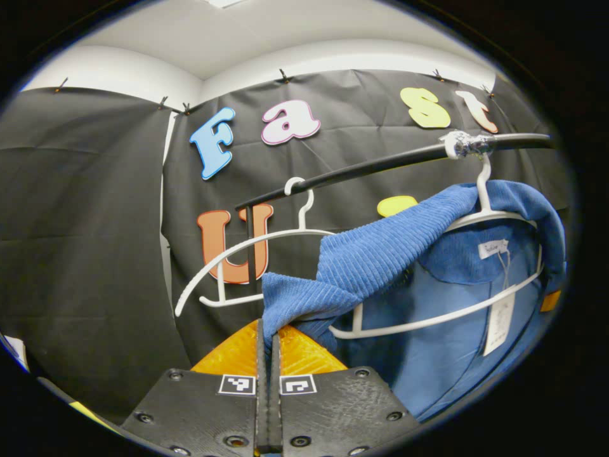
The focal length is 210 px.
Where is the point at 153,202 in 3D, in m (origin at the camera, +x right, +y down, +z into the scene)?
(-0.542, -0.114, 0.579)

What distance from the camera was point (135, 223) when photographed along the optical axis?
50.9 centimetres

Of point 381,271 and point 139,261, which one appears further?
point 139,261

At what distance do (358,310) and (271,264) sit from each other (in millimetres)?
473

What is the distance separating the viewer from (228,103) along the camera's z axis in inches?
25.52

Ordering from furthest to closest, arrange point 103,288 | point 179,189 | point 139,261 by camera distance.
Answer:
point 179,189, point 139,261, point 103,288

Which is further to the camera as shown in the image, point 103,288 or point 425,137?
point 425,137

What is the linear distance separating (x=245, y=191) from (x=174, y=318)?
0.647m

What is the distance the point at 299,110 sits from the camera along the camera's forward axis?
1.977ft

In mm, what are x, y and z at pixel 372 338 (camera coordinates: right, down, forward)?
(61, 101, 139)

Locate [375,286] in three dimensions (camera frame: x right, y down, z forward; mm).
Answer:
(44, 39, 114)

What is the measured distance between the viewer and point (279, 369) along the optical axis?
0.230 ft

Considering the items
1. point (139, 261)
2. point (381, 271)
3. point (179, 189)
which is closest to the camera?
point (381, 271)

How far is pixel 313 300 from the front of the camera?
4.45 inches

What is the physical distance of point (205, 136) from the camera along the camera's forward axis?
25.38 inches

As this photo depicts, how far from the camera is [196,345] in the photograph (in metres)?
0.601

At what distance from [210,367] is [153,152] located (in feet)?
2.828

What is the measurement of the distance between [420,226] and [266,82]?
35.31 inches

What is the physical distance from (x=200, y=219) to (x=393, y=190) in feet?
2.069

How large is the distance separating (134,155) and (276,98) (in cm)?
60.0

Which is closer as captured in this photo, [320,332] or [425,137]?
[320,332]

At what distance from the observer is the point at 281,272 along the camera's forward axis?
579 mm

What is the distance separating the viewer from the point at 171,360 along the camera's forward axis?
0.488 m
